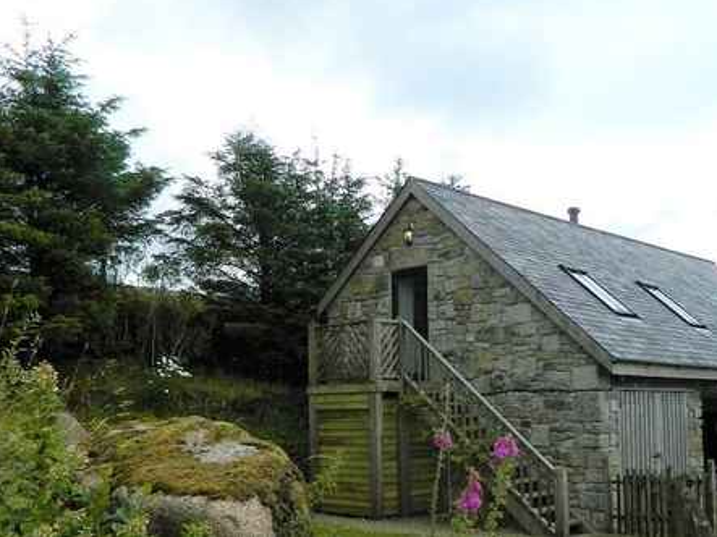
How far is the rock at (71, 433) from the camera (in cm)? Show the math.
Edges: (57, 415), (86, 449)
Physical span ~ 38.3 cm
Span in pixels = sqrt((86 - 57)**2 + (449 - 415)**2) = 45 px
Focal length ~ 900 px
Distance = focal length * physical span / span in pixels = 900 * 38.3 / 45 = 766.0 cm
